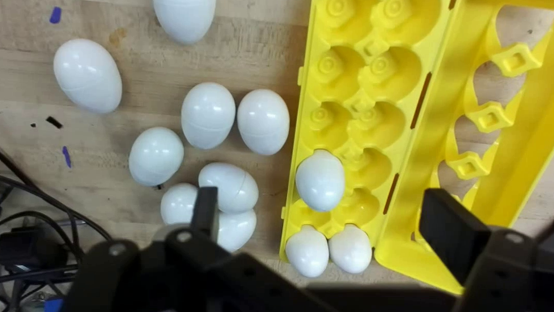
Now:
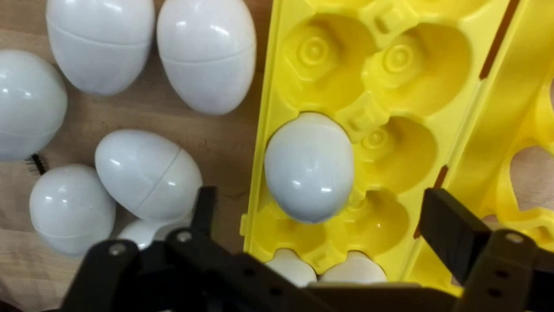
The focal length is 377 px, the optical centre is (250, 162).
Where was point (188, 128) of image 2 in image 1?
[246, 158]
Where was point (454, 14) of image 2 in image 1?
[393, 98]
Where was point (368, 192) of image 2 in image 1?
[355, 189]
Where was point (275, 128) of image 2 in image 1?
[301, 160]
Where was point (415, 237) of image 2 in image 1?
[384, 213]
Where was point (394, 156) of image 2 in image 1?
[369, 167]
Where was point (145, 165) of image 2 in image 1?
[229, 184]
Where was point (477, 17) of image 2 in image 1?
[406, 99]
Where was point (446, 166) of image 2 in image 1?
[398, 173]
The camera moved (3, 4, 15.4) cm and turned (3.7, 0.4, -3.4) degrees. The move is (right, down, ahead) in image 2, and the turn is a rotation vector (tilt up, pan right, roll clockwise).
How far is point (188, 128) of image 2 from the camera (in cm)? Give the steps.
Same point in image 1: (246, 158)
Lens distortion: small
Corrected for the turn = (246, 158) rotated by (-3.7, -0.4, 3.4) degrees = (243, 182)
Shift in x = 243 - 188 = 55 px
Pixels from centre = 243 - 250 = -7 px
Depth = (focal length * move right - pixels from centre * move ahead) / shift = (377 * 3 - (-7) * 15.4) / 55 = (1131 - (-107.8)) / 55 = 1238.8 / 55 = 22.5 cm
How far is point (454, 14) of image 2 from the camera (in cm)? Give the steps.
Same point in image 1: (393, 98)
Lens distortion: small
Corrected for the turn = (393, 98) rotated by (-3.7, -0.4, 3.4) degrees = (392, 131)
Shift in y = 131 - 14 = 117 px
Pixels from centre = 131 - 162 = -31 px
Depth = (focal length * move down - pixels from centre * move ahead) / shift = (377 * 4 - (-31) * 15.4) / 117 = (1508 - (-477.4)) / 117 = 1985.4 / 117 = 17.0 cm
